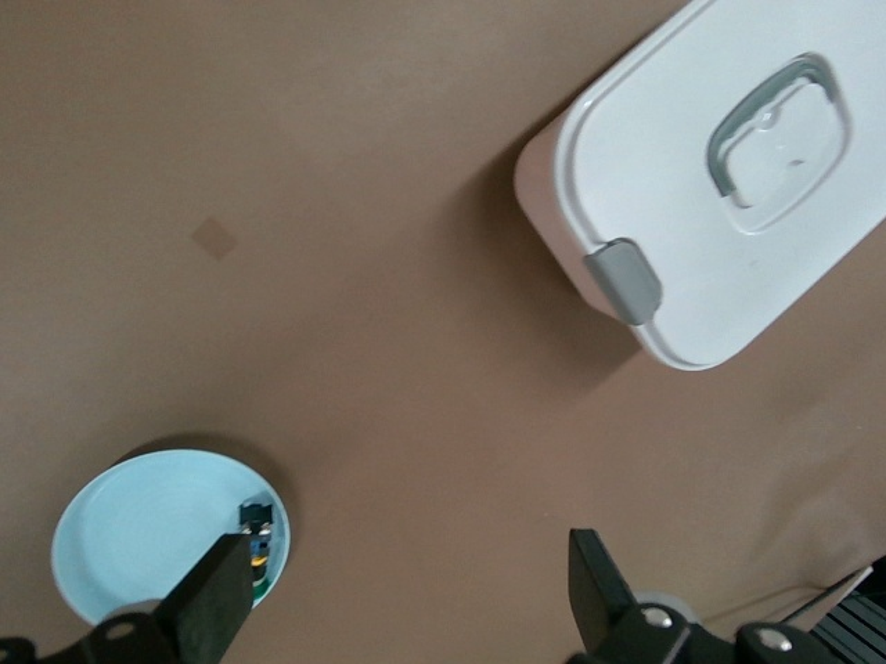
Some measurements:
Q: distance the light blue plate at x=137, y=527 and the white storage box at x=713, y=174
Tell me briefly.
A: It comes to 0.545 m.
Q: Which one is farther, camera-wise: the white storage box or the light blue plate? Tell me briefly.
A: The light blue plate is the farther one.
